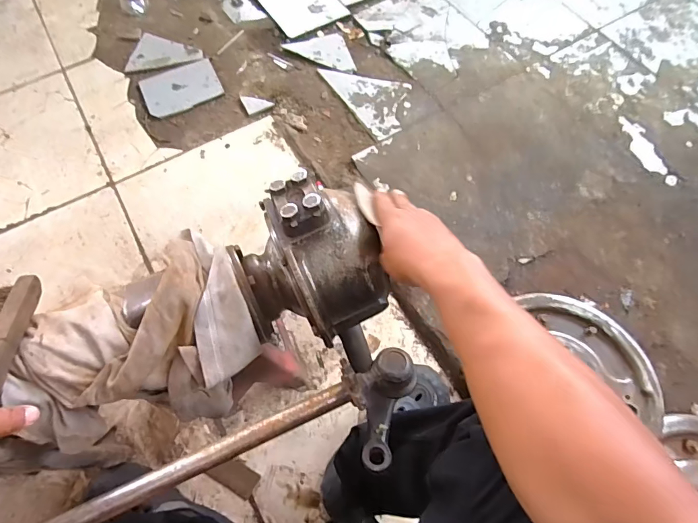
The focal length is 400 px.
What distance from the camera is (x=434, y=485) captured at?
14.37 inches

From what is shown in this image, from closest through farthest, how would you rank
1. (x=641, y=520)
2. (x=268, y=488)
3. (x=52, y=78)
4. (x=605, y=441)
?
(x=641, y=520)
(x=605, y=441)
(x=268, y=488)
(x=52, y=78)

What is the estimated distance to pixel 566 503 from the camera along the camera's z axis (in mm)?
251

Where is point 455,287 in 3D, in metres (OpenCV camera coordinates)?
(0.081, 0.020, 0.327)

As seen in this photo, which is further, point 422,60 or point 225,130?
point 422,60

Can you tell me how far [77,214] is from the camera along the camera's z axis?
31.52 inches

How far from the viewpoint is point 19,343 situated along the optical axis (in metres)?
0.395

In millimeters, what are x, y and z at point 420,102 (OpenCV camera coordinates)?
(160, -370, 965)

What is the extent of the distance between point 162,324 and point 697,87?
4.110 ft

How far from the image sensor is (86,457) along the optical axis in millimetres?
528

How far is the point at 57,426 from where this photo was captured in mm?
388

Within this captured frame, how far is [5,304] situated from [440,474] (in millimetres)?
478

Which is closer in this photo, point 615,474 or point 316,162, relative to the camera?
point 615,474

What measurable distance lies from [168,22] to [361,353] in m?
0.999

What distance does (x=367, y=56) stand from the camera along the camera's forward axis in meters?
1.015

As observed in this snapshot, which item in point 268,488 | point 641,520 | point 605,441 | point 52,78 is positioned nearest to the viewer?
point 641,520

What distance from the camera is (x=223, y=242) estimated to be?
2.724 ft

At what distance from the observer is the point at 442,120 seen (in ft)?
3.115

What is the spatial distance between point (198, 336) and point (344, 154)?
621 mm

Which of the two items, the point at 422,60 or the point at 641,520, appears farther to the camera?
the point at 422,60

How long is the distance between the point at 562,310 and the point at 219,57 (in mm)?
946

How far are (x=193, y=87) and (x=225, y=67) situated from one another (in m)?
0.099

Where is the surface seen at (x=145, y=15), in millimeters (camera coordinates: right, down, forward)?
(-530, -637, 992)
